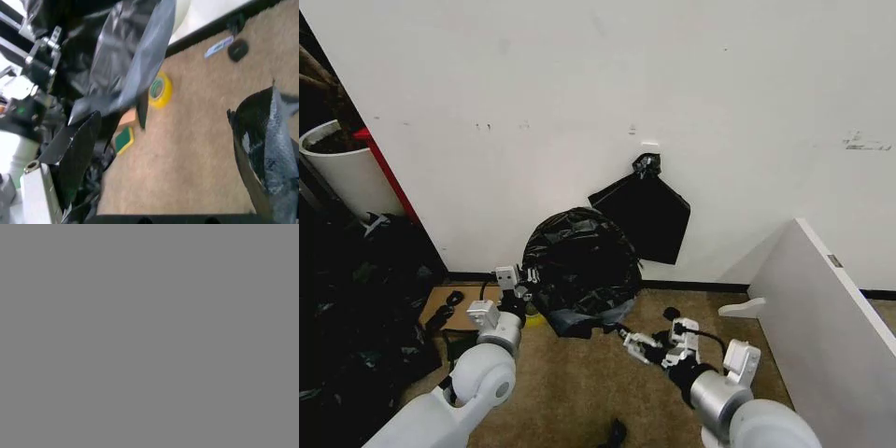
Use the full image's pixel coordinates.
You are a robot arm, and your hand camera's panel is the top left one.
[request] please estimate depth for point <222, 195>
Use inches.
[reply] 17.4 in.
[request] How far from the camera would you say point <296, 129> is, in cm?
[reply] 37.8 cm.
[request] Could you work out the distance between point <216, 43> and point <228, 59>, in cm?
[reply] 8.0 cm.
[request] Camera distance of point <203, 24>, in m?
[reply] 0.593 m.
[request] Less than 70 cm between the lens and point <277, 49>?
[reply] Yes.
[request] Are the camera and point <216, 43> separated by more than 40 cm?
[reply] Yes.
